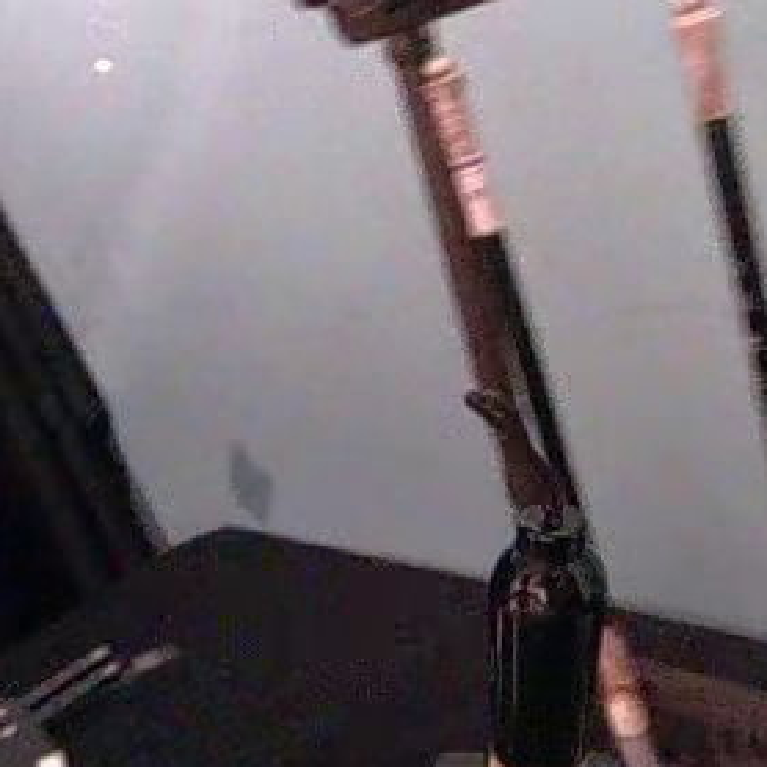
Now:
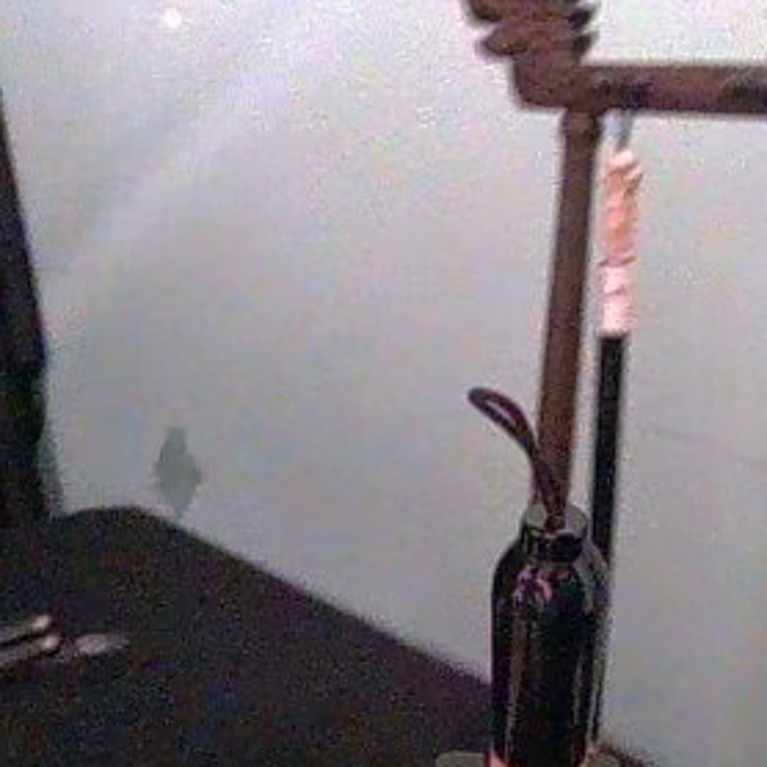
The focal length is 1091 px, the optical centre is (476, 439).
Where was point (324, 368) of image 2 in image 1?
[337, 346]
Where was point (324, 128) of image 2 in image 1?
[260, 121]
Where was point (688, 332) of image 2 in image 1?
[635, 205]
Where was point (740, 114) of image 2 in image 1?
out of view
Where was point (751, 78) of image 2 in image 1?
out of view
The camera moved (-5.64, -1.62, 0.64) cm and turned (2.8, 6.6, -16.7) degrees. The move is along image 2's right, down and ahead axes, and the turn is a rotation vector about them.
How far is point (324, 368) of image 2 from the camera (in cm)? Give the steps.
Match in image 1: (337, 346)
Lens distortion: small
Without the rotation = (337, 346) rotated by (-2.8, -6.6, 16.7) degrees = (235, 343)
Disparity in x = 235 − 324 = -89 px
Pixels from centre = 235 − 476 = -241 px
Depth = (focal length × move right − pixels from centre × move ahead) / disparity = (1091 × (-5.64) − (-241) × 0.64) / (-89) = (-6153.24 − (-154.24)) / (-89) = -5999 / (-89) = 67.4 cm
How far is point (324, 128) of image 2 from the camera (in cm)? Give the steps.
Match in image 1: (260, 121)
Lens distortion: small
Without the rotation = (260, 121) rotated by (-2.8, -6.6, 16.7) degrees = (227, 103)
Disparity in x = 227 − 324 = -97 px
Pixels from centre = 227 − 476 = -249 px
Depth = (focal length × move right − pixels from centre × move ahead) / disparity = (1091 × (-5.64) − (-249) × 0.64) / (-97) = (-6153.24 − (-159.36)) / (-97) = -5993.88 / (-97) = 61.8 cm
